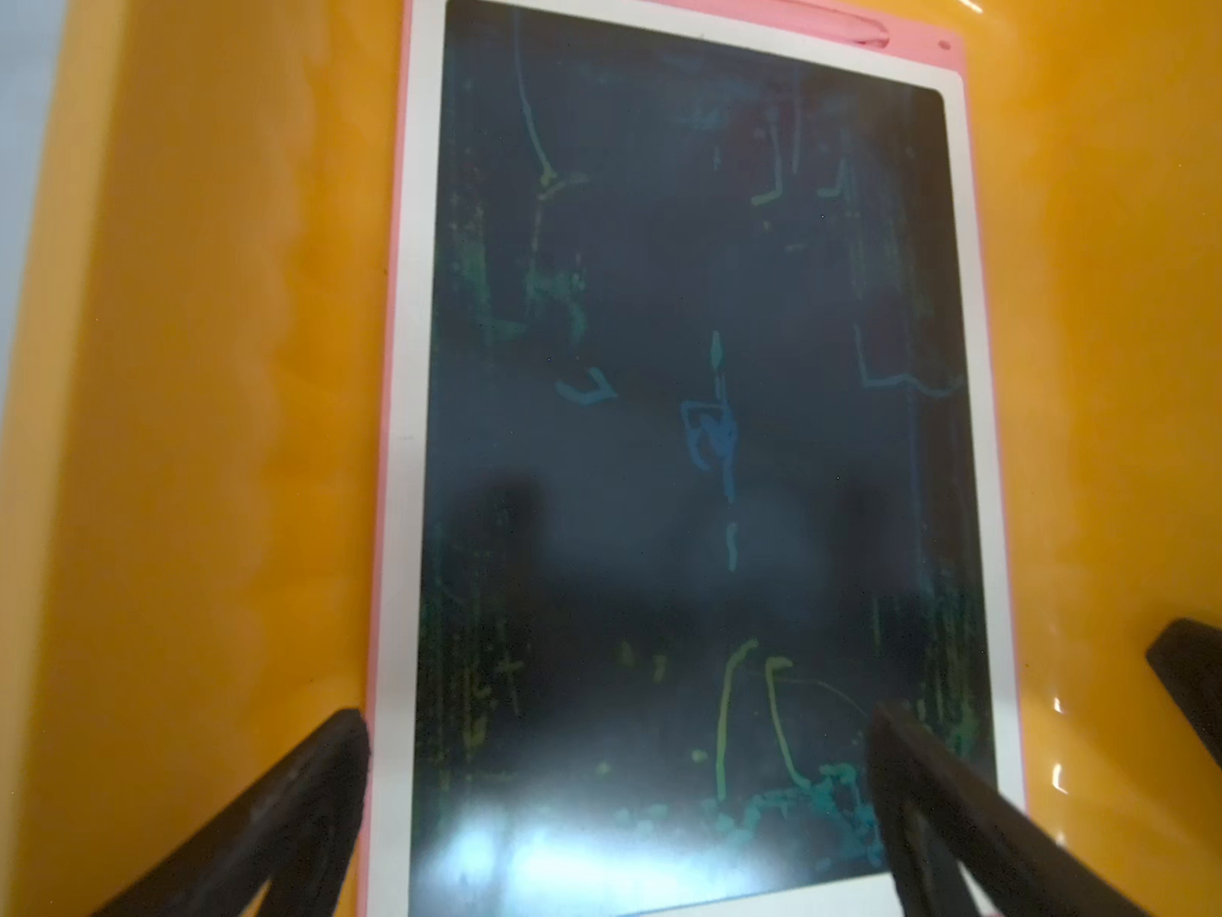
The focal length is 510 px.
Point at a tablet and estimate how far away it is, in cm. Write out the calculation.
Location: (689, 398)
Edges: (383, 458), (995, 458)
Span in the image = 995 − 383 = 612 px
Actual span ≈ 18.0 cm
Distance from the camera = focal length × actual span ÷ span in the image = 510 × 18.0 ÷ 612 = 15.0 cm
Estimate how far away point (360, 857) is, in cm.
11.8
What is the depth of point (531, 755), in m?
0.127
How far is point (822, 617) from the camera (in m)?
0.147
